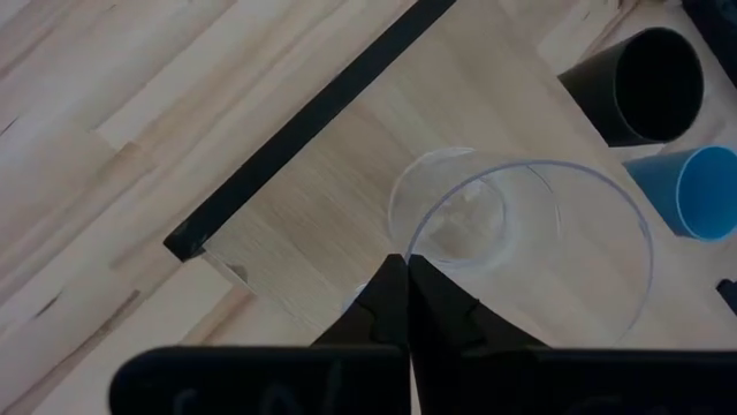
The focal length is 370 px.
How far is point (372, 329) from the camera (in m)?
0.064
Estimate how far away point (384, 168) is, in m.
0.186
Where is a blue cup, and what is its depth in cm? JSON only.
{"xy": [705, 165], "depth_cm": 32.5}
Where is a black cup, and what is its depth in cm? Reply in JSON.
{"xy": [636, 87], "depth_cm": 29.4}
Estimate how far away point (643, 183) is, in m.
0.334
